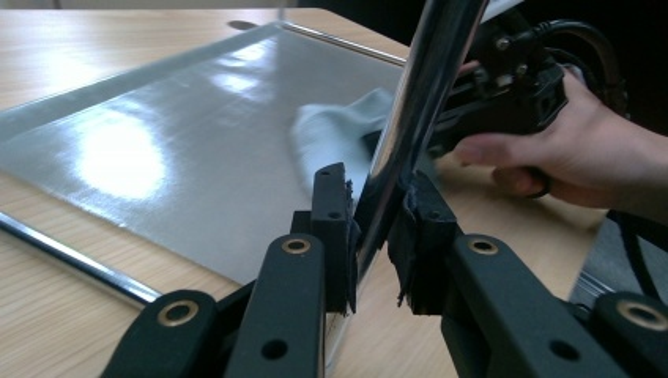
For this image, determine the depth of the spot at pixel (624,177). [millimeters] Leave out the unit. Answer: 219
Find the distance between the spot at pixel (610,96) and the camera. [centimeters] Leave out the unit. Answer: 22.3
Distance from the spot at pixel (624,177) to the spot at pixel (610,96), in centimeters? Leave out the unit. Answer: 5.4
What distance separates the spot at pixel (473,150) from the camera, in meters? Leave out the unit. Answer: 0.225
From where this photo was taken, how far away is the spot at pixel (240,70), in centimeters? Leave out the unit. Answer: 38.5
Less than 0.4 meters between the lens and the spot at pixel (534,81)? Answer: Yes
